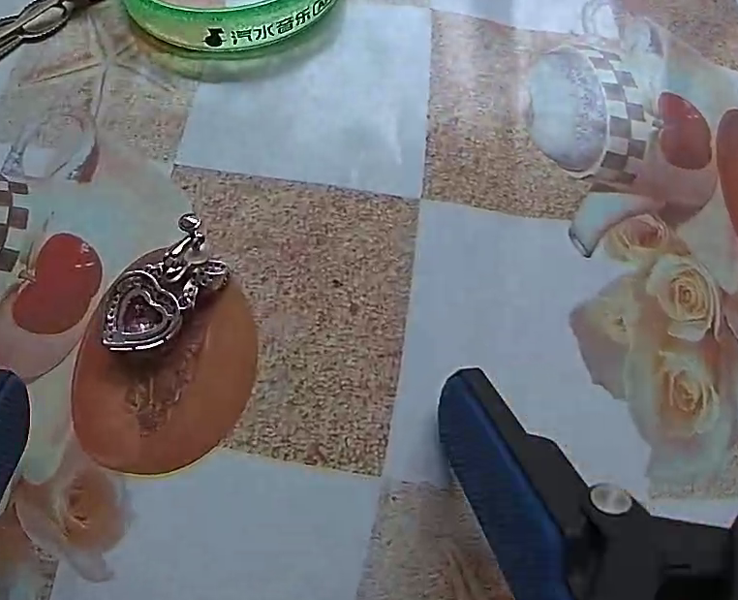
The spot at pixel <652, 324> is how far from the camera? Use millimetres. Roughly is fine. Roughly 136 mm from the viewpoint.
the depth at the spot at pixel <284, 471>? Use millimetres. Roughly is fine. 121 mm, roughly.
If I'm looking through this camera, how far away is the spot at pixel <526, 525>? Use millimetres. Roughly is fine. Close to 87 mm.
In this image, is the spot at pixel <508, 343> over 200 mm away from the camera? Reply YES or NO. NO
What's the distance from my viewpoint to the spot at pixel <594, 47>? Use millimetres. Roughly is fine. Roughly 165 mm from the viewpoint.
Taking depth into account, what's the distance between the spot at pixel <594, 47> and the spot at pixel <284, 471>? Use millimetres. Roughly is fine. Best guess: 149 mm.
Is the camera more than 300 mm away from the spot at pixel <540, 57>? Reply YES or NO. NO
